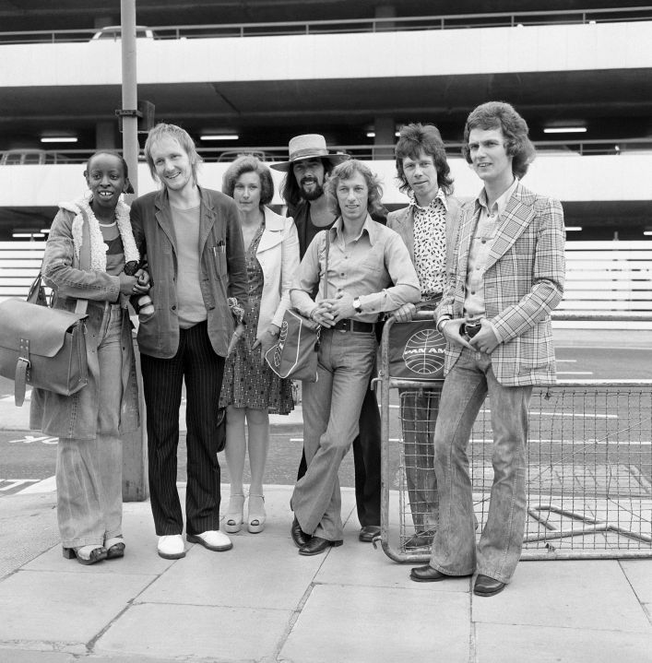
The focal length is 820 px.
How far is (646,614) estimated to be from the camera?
3.63 metres

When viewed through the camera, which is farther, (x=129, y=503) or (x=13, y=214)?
(x=13, y=214)

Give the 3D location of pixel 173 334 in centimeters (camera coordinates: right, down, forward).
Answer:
(-81, 1, 438)

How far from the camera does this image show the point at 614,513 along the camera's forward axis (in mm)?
5305

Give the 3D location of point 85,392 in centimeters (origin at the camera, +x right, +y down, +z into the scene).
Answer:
(-127, 32, 433)

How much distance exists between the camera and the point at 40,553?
454cm

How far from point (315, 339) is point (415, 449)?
0.81 metres

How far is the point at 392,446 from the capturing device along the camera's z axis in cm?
827

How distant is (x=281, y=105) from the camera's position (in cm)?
2873

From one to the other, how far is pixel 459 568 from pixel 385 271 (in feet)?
5.32

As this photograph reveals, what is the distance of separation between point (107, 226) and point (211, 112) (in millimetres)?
26559

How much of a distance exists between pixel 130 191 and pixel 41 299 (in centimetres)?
76

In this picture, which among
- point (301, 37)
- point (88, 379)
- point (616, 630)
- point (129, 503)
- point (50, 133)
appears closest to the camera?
point (616, 630)

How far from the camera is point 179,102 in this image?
93.7 feet

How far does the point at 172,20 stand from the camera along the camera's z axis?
97.8ft

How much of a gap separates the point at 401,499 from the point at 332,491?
38 cm

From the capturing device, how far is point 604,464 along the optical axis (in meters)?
6.97

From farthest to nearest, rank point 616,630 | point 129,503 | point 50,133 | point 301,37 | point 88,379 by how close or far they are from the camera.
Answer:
point 50,133
point 301,37
point 129,503
point 88,379
point 616,630

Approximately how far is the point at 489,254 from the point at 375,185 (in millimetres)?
1027

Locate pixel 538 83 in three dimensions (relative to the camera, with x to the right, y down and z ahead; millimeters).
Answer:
(6811, -7966, 26344)

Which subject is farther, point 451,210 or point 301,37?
point 301,37

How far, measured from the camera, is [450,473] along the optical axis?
4094 millimetres

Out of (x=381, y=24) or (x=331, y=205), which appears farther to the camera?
(x=381, y=24)
